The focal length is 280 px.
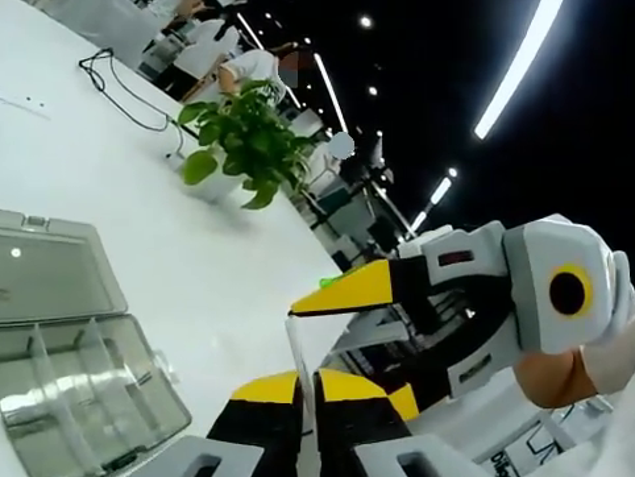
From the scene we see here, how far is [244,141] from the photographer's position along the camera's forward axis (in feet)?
1.885

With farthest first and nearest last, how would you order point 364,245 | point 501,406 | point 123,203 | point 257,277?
point 364,245
point 501,406
point 257,277
point 123,203

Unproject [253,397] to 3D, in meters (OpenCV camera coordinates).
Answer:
(-0.021, 0.052, 0.079)

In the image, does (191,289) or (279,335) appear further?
(279,335)

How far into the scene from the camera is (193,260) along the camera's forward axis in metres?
0.445

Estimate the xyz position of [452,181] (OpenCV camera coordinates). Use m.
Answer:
(2.285, -0.981, 4.237)

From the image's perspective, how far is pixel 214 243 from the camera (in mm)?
553

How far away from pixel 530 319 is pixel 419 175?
532.9 centimetres

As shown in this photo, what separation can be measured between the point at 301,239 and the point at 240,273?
2.675 feet

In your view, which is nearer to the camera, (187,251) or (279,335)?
(187,251)

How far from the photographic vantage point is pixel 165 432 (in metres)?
0.156

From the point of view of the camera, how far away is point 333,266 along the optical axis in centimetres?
169.6

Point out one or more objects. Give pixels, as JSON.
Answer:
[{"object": "thin clear divider", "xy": [298, 347]}]

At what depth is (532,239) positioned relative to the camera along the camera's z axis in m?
0.114

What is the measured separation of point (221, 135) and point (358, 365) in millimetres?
2742

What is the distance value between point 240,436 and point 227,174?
2.021 ft

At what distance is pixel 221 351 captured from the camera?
0.354m

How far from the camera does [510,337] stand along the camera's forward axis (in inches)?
5.09
